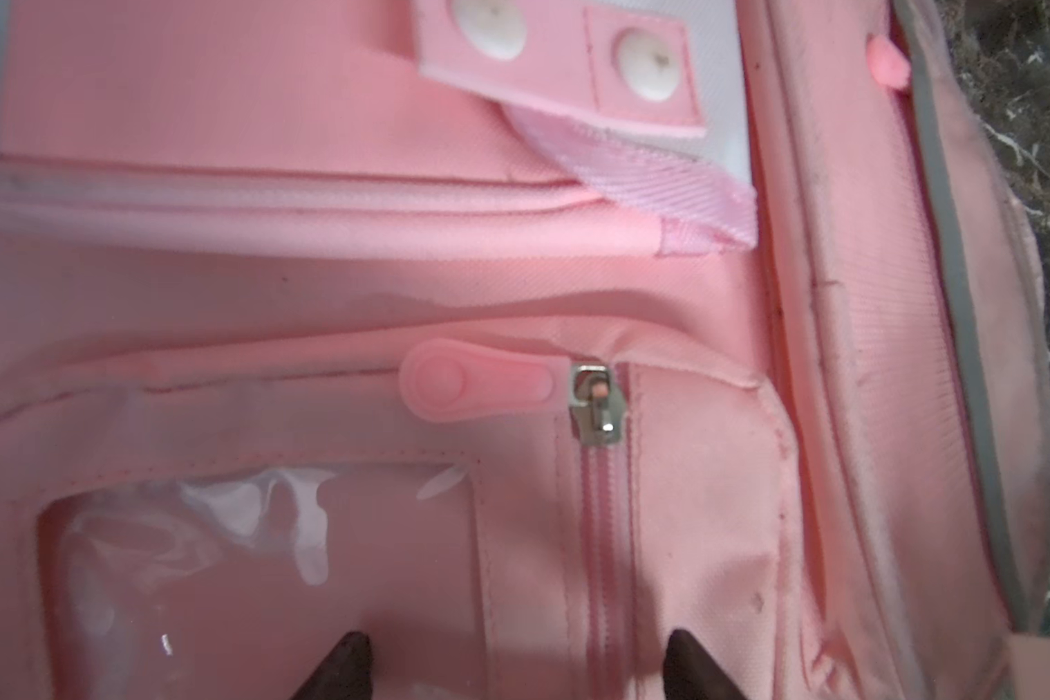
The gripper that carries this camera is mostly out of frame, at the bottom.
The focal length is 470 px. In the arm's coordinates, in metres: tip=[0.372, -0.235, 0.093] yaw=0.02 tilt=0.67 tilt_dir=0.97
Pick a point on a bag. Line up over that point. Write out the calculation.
Bag: at (501, 328)
Where the gripper would land: (490, 638)
Offset right in the image: about -0.004 m
Offset up in the image: about 0.063 m
Image right, in the arm's axes = (cos(yaw), sin(yaw)) = (cos(0.02), sin(0.02)) = (1.000, 0.020)
Image up, in the arm's axes = (-sin(yaw), cos(yaw)) = (-0.020, 1.000)
Move = offset right * image right + offset up * image up = -0.004 * (1.000, 0.020) + 0.063 * (-0.020, 1.000) = (-0.005, 0.063) m
Target = tip + move = (0.372, -0.235) + (-0.005, 0.063) = (0.367, -0.172) m
Distance to move = sqrt((-0.005)^2 + 0.063^2) = 0.063 m
Already lined up (within 0.02 m)? 0.063 >= 0.02, so no
